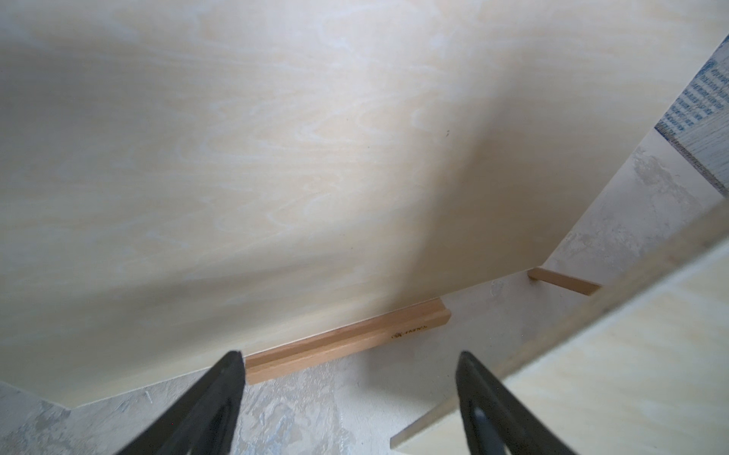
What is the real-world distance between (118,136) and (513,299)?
1.272 feet

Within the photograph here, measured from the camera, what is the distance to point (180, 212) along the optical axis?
116 mm

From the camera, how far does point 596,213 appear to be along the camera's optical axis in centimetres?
39.3

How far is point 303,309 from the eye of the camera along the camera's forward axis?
0.641 ft

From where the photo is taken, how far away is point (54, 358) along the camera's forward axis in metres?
0.149

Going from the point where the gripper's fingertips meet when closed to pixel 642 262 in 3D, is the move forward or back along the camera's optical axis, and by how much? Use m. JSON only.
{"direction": "back", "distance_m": 0.024}

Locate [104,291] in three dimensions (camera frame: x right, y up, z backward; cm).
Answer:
(-12.6, -3.4, -13.0)

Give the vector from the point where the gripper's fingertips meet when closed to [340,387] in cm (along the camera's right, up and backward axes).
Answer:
(-1.2, -10.8, -16.3)

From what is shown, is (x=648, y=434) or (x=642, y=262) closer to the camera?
(x=642, y=262)

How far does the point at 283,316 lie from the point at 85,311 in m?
0.109

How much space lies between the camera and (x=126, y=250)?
12.0 centimetres

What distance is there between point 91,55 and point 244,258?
0.097 meters

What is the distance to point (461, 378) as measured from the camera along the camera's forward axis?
3.64 inches

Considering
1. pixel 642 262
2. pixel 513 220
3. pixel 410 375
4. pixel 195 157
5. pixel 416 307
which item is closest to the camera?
pixel 642 262

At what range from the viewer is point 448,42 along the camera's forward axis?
4.13 inches

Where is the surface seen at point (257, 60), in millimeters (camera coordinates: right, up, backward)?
(-33, 53, -89)

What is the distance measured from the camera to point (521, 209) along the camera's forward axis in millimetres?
204

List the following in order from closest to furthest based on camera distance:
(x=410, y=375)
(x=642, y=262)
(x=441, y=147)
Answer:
(x=642, y=262), (x=441, y=147), (x=410, y=375)

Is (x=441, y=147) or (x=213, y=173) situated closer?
(x=213, y=173)

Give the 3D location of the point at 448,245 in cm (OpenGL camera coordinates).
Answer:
(7.7, -1.8, -20.3)

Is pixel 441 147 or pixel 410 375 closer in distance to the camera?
pixel 441 147

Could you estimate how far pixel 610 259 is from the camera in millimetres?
364

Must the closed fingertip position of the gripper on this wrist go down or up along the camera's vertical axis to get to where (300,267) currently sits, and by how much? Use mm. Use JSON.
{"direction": "up", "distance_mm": 22}

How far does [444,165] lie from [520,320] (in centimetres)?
26.7

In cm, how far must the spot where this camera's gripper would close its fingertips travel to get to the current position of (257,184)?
8.3

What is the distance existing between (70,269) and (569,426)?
0.246 meters

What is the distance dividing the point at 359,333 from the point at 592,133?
0.730 feet
